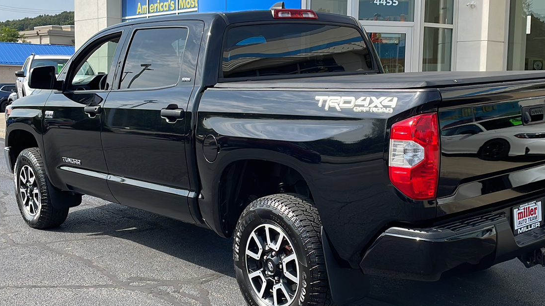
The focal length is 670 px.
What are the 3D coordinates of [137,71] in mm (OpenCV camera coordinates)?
(-1046, -635, 5266)

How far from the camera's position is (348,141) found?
3487mm

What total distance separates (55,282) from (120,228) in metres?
1.80

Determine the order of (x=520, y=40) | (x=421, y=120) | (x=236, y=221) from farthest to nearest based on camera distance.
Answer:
(x=520, y=40) → (x=236, y=221) → (x=421, y=120)

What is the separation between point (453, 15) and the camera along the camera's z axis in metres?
13.6

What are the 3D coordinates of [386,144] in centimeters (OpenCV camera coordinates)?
(57, -4, 331)

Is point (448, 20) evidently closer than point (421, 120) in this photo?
No

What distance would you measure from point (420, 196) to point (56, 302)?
106 inches

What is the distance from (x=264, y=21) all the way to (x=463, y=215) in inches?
89.0

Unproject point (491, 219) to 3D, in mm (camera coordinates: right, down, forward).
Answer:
(1150, 350, 3428)

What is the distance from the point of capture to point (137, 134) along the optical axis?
197 inches

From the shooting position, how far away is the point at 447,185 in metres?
3.31

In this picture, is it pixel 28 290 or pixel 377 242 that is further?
pixel 28 290

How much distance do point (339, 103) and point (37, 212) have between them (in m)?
4.23

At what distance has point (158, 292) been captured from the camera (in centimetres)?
478

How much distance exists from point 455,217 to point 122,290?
255 cm

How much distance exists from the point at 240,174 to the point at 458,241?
1.62 m

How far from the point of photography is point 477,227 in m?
3.34

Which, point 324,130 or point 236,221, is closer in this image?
point 324,130

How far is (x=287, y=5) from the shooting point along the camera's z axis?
13908mm

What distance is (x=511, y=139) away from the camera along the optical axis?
11.8 ft

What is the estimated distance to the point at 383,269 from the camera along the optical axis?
136 inches

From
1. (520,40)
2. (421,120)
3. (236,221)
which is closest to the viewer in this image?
(421,120)
